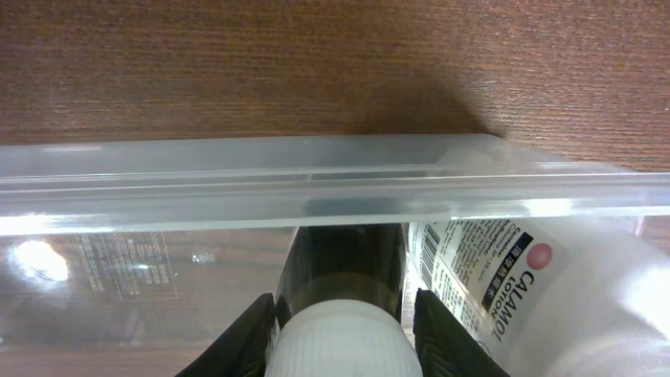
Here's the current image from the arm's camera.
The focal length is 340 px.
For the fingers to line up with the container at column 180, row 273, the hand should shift 3 inches left.
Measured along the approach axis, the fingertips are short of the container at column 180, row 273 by 3 inches.
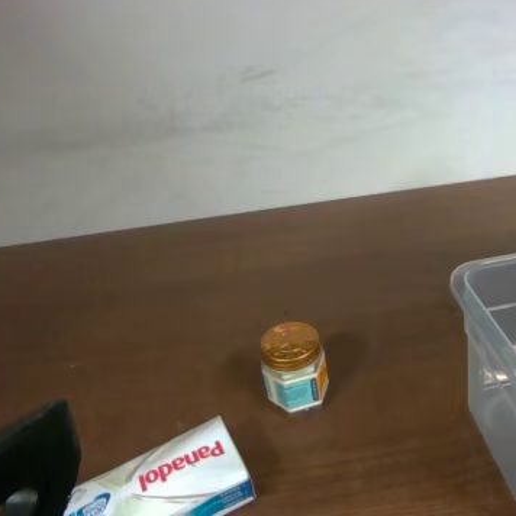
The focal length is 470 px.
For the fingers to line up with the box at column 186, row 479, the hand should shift 3 inches left.
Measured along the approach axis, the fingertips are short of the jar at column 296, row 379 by 7 inches.
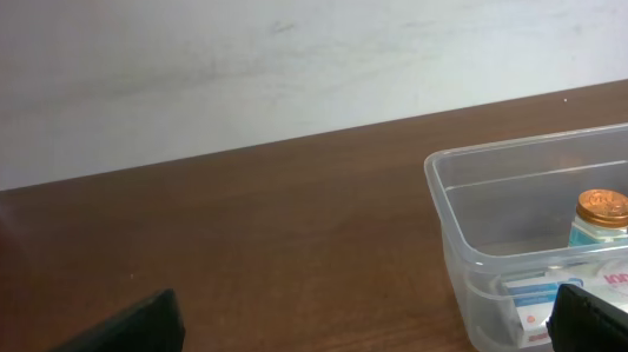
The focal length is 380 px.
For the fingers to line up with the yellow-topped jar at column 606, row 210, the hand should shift 7 inches right.
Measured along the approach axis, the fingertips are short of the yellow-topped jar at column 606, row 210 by 7 inches.
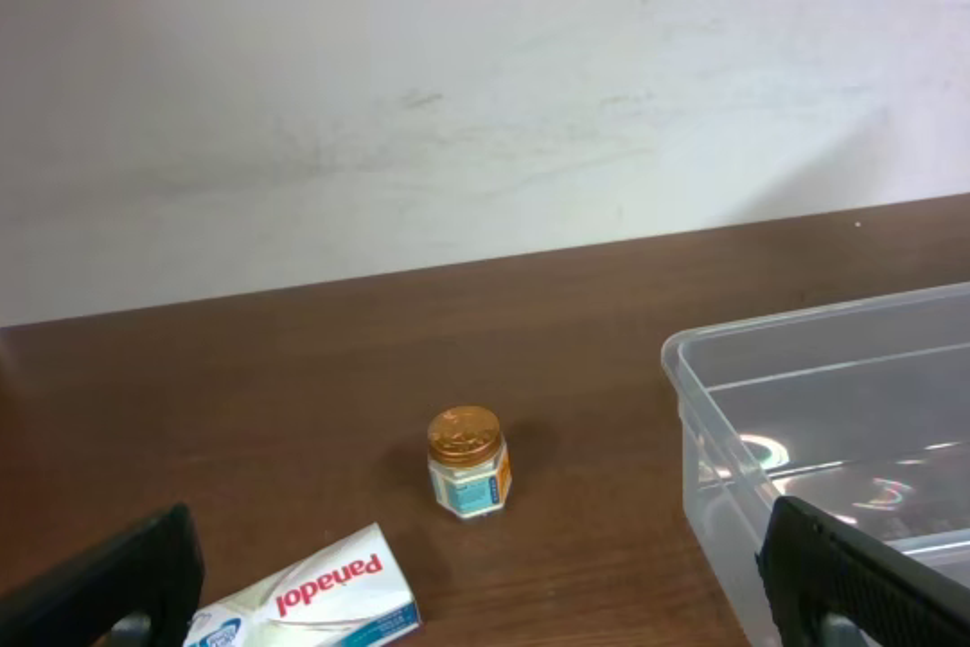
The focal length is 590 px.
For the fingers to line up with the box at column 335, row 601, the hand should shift 3 inches left.
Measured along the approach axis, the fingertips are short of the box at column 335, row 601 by 4 inches.
